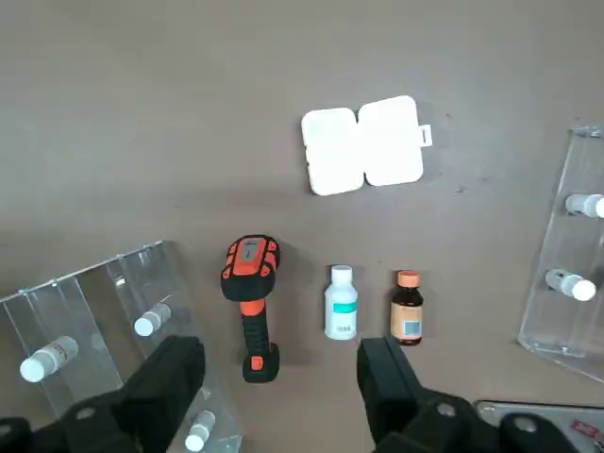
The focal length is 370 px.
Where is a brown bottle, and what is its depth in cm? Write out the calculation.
Location: (406, 309)
Opposite edges: (407, 271), (407, 344)
Apparent size = 344 − 271 = 73 px
Physical size ≈ 10.2 cm
Depth = focal length × physical size / apparent size = 370 × 10.2 / 73 = 51.7 cm
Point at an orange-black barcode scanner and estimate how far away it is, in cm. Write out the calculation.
Location: (255, 255)
Opposite edges: (249, 381), (250, 235)
Apparent size = √((250 − 249)² + (381 − 235)²) = 146 px
Physical size ≈ 19.9 cm
Depth = focal length × physical size / apparent size = 370 × 19.9 / 146 = 50.4 cm
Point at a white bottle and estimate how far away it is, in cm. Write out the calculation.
Location: (341, 294)
Opposite edges: (341, 265), (341, 340)
Apparent size = 340 − 265 = 75 px
Physical size ≈ 10.4 cm
Depth = focal length × physical size / apparent size = 370 × 10.4 / 75 = 51.3 cm
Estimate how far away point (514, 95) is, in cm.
48.2
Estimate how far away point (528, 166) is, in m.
0.496
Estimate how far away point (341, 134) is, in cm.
48.3
